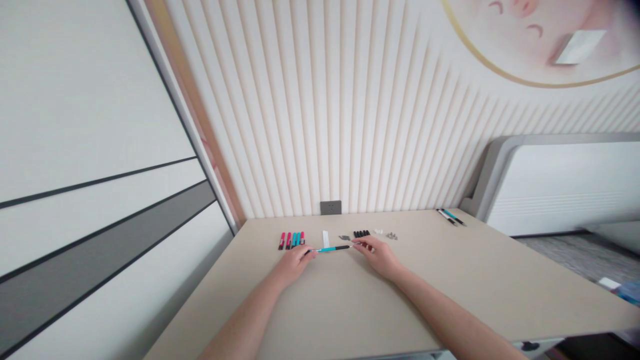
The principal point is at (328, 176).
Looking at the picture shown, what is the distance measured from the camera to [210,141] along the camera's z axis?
1.628 ft

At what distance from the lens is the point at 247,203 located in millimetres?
634

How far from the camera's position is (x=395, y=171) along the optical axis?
621 mm

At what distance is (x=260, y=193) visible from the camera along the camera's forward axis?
614mm

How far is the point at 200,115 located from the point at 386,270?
0.724 m

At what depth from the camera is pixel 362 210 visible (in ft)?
2.292

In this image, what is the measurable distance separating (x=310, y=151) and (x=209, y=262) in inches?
22.75

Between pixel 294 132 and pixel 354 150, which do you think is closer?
pixel 294 132

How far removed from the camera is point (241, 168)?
1.830 feet

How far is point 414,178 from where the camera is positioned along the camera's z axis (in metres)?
0.647

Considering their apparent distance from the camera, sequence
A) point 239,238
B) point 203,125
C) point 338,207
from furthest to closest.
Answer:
1. point 338,207
2. point 239,238
3. point 203,125

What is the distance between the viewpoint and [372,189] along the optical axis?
0.655 meters

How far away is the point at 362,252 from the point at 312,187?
33.0 centimetres

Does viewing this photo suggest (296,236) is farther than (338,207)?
No

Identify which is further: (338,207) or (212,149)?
(338,207)

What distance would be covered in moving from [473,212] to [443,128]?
0.504 meters

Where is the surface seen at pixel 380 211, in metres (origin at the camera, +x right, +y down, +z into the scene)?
(0.235, 0.206, 0.712)

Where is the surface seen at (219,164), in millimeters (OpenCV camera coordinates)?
(-373, -57, 541)

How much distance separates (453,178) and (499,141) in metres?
0.230

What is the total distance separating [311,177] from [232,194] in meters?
0.318

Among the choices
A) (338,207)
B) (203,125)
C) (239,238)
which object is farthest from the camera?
(338,207)

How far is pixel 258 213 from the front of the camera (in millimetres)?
666

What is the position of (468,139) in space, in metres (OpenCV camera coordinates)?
(0.517, -0.184, 0.580)
